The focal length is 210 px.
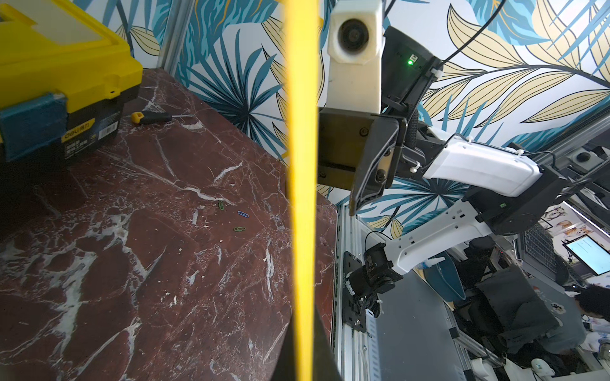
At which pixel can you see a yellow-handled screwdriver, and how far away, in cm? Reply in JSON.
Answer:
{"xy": [150, 116], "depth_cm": 47.7}

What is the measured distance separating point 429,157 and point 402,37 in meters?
0.146

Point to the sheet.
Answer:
(302, 197)

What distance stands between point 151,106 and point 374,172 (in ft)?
1.907

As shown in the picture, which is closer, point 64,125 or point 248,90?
point 64,125

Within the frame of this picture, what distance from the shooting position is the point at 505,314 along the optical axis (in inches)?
74.30

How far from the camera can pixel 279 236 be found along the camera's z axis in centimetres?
53.7

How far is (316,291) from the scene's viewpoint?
507 mm

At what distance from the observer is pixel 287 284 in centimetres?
46.5

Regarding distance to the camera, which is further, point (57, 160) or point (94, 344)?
point (57, 160)

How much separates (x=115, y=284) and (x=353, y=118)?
369 mm

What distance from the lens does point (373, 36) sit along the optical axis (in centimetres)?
14.6

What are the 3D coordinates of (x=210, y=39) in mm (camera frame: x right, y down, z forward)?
(-271, -408, 617)

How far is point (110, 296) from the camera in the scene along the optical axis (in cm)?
28.4

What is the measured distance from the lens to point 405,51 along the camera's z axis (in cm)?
21.1

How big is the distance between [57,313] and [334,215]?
25.34 inches

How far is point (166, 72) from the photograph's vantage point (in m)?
0.637

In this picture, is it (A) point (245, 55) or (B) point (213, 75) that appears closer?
(A) point (245, 55)

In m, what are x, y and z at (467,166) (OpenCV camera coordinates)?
(0.236, -0.032, 0.308)
